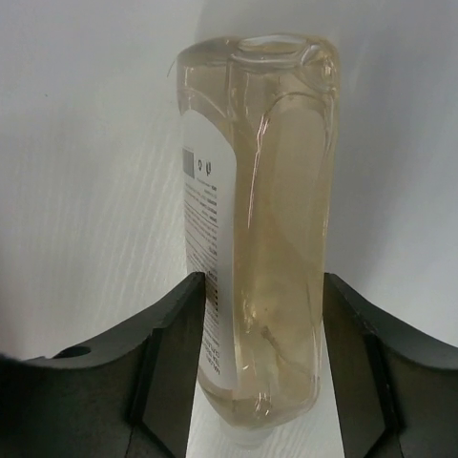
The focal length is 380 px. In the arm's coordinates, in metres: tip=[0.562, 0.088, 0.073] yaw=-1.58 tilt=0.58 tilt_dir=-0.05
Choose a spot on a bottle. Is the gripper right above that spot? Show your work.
Bottle: at (258, 97)
Spot straight below the gripper: (262, 281)
Gap right in the picture ≈ -0.001 m
Gap up in the picture ≈ 0.069 m
Picture right, in the arm's axes = (cos(yaw), sin(yaw)) = (cos(-1.58), sin(-1.58)) = (-0.009, -1.000)
Picture up, in the arm's axes = (-sin(yaw), cos(yaw)) = (1.000, -0.009)
Move = gap right × picture right + gap up × picture up = -0.001 × (-0.009, -1.000) + 0.069 × (1.000, -0.009) = (0.069, 0.000) m
New position = tip + move = (0.562, 0.088) + (0.069, 0.000) = (0.631, 0.088) m
Length of the move = √(0.069² + 0.000²) = 0.069 m
Lined up (within 0.02 m)? 0.069 ≥ 0.02, so no
